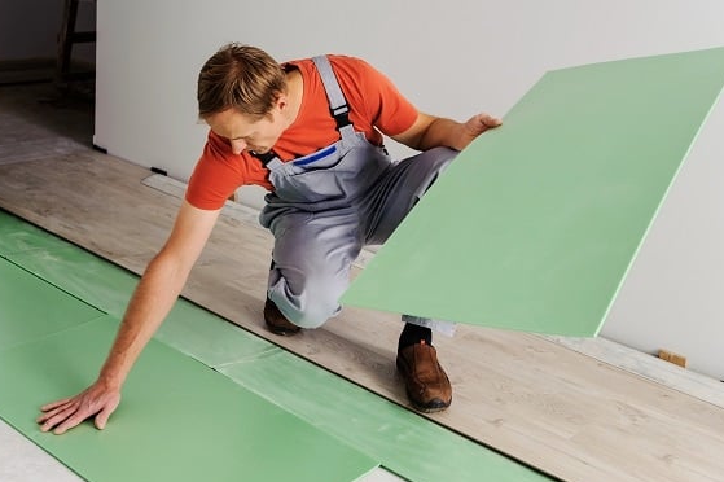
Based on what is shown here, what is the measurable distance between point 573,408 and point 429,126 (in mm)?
871

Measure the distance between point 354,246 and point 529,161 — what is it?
1.02 meters

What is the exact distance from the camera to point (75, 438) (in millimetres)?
2120

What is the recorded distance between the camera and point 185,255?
2146 millimetres

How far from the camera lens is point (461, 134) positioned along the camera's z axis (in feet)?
8.17

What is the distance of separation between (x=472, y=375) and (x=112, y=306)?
1.14m

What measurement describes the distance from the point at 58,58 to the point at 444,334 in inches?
149

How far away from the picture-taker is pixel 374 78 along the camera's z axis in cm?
243

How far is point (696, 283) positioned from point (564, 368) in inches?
18.8

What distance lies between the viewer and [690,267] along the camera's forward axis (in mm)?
2804

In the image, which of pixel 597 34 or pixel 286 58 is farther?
pixel 286 58

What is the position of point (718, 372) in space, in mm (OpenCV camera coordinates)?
(1075, 397, 2808)

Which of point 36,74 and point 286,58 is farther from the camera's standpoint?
point 36,74

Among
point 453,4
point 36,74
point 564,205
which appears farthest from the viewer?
point 36,74

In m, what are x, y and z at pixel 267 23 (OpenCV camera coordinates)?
(-0.39, -0.89, 3.80)

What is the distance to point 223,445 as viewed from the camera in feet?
7.10

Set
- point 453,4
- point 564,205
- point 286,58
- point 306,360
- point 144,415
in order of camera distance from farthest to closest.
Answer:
point 286,58, point 453,4, point 306,360, point 144,415, point 564,205

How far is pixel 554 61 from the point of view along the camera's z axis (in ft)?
9.68

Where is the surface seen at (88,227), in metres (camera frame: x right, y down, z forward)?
(-1.06, -0.05, 3.58)

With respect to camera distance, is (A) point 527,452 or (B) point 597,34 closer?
(A) point 527,452

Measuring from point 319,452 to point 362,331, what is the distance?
0.77 metres

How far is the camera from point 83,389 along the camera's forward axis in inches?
92.7

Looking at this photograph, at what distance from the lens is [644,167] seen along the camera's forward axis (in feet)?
5.14
